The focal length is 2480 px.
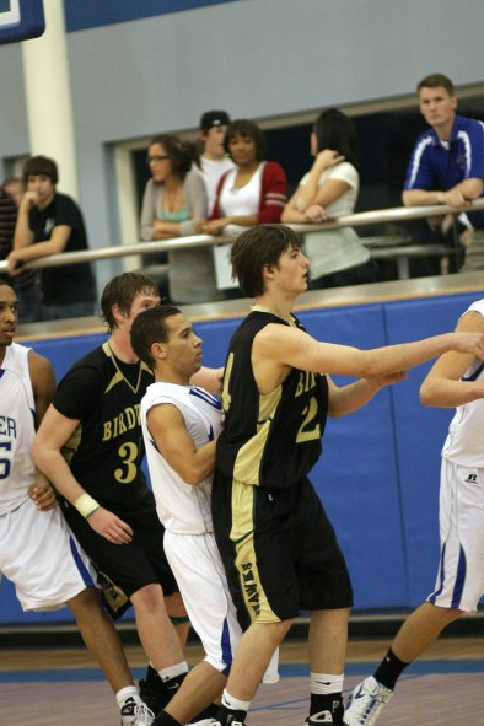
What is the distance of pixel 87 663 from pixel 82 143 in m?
9.78

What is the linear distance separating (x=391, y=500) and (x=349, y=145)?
6.63ft

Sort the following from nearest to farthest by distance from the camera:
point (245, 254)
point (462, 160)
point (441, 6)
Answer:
point (245, 254)
point (462, 160)
point (441, 6)

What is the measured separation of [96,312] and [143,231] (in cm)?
75

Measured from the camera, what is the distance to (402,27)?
20.6 metres

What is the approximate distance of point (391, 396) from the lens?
14.0 m

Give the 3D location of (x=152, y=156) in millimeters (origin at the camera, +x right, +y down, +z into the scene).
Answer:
(-546, -1266, 15207)

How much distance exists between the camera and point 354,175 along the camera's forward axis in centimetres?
1402

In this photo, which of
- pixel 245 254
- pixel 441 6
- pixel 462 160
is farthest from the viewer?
pixel 441 6

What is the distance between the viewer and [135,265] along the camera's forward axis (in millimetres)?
14716

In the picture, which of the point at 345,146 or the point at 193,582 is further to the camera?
the point at 345,146

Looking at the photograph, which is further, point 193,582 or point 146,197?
point 146,197

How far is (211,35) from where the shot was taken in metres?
22.2

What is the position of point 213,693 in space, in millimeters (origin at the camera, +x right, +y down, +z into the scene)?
(-102, 1162, 8714)

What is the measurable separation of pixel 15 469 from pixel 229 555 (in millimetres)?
2051

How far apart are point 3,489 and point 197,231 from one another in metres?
4.59

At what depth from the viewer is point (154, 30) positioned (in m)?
22.6

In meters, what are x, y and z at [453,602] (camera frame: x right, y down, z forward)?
(0.76, 0.86, 8.87)

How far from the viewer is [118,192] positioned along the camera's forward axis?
23.4 meters

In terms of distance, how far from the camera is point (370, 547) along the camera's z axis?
14.2 m

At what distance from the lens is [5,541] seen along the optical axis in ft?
33.7

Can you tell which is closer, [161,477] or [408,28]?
[161,477]

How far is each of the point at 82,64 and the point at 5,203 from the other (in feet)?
24.9
